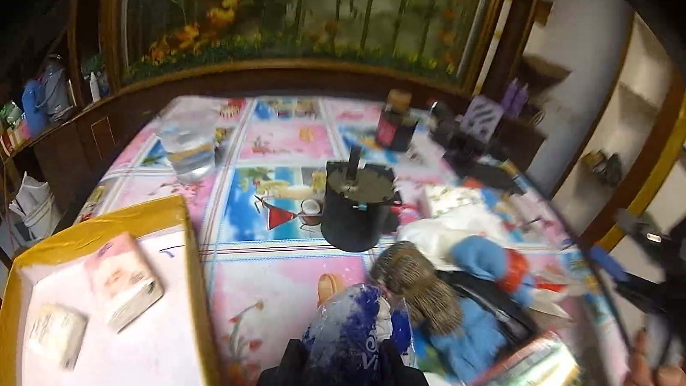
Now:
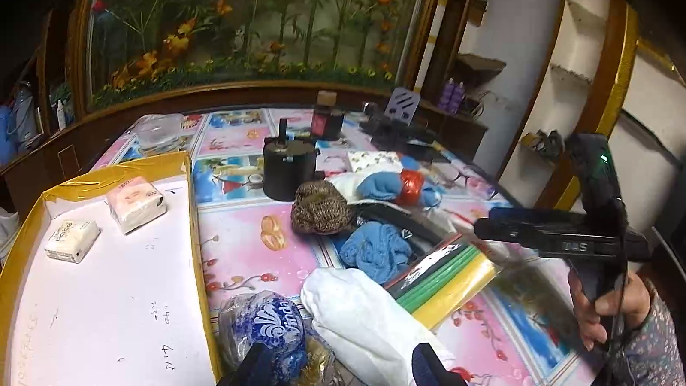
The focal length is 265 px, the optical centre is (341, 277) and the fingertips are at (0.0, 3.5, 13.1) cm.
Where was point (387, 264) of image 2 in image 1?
[482, 364]
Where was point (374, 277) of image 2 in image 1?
[467, 378]
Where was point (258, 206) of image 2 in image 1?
[314, 257]
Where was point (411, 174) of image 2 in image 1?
[517, 258]
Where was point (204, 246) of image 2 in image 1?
[244, 317]
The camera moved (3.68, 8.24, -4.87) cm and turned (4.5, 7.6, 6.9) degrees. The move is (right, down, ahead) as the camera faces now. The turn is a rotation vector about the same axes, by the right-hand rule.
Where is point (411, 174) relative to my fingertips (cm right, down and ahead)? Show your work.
In image 1: (517, 258)
Lens distortion: large, but it mostly cancels out here
Corrected for the turn = (517, 258) rotated by (-4.5, -7.6, -6.9) degrees = (468, 262)
Shift in y = 262 − 174 = 88 px
Pixels from centre = 262 − 277 = -15 px
Depth = (focal length × move down − pixels from centre × move ahead) / shift = (265 × 8.24 − (-15) × (-4.87)) / 88 = (2183.6 − 73.05) / 88 = 2110.55 / 88 = 24.0 cm
Right of the camera ≈ 6.9 cm
Down from the camera ≈ -10.1 cm
From the fingertips = (right, down, depth) − fingertips = (6.9, -10.1, 24.0) − (0.0, 3.5, 13.1) = (6.9, -13.6, 10.9) cm
Between the fingers? no
